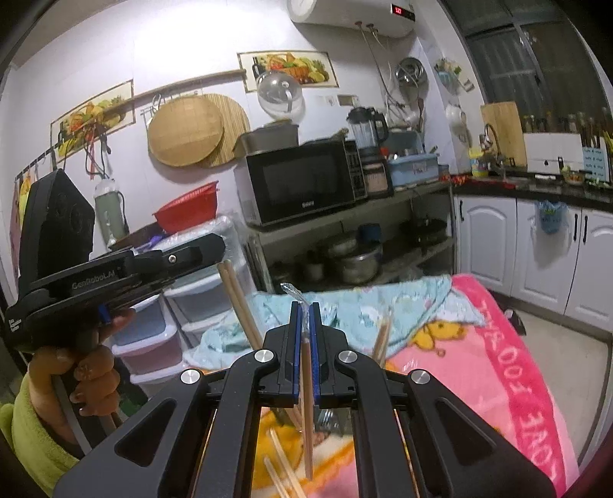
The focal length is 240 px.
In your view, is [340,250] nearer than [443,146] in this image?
Yes

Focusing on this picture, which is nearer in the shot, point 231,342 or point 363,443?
point 363,443

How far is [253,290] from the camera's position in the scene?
915 millimetres

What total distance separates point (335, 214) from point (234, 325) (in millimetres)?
538

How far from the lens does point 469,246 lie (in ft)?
3.93

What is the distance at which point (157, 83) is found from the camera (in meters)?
0.80

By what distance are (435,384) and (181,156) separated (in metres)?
1.16

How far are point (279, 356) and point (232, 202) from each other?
3.626 feet

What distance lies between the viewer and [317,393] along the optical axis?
6.5 centimetres

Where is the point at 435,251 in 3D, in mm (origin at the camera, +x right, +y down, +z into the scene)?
(744, 1, 1186)

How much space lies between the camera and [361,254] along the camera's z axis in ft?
3.29

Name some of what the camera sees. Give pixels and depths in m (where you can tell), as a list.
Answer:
- black microwave oven (302, 184): 0.833 m
- clear plastic sleeve (304, 318)
- pink fleece blanket (509, 367)

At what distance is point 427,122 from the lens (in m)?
1.37

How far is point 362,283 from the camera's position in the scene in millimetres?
1043

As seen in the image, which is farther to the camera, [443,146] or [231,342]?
[443,146]

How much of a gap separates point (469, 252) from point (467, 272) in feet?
0.48

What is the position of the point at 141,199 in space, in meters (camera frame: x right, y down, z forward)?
(-0.778, -0.252, 0.909)

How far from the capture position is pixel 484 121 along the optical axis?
1.14 meters
